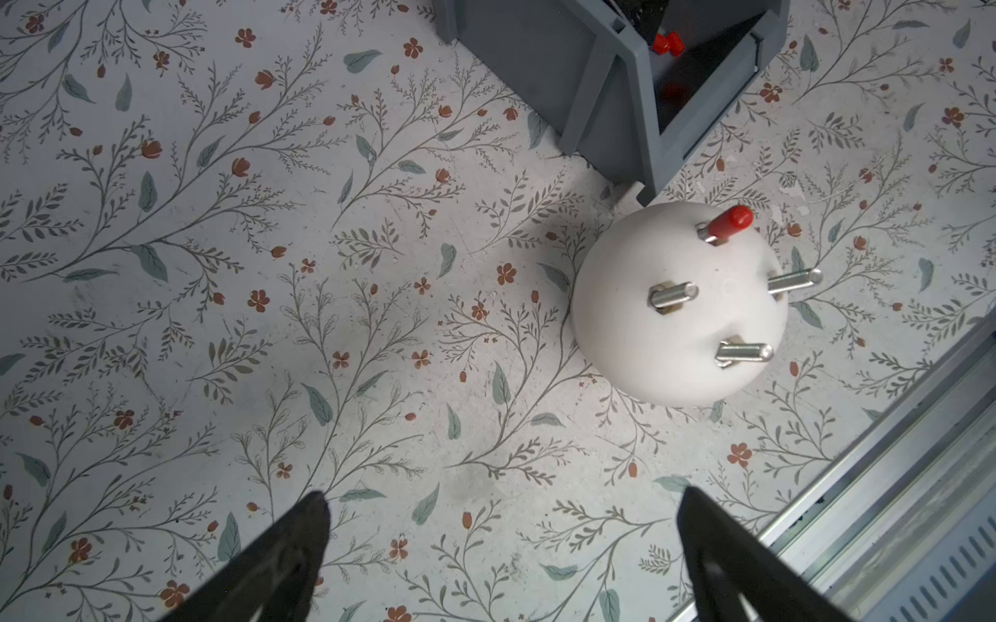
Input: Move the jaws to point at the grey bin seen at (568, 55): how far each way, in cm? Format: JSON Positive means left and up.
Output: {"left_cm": -4.5, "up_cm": 12.3}
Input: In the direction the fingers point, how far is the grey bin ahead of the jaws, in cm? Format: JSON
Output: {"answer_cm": 20.5}
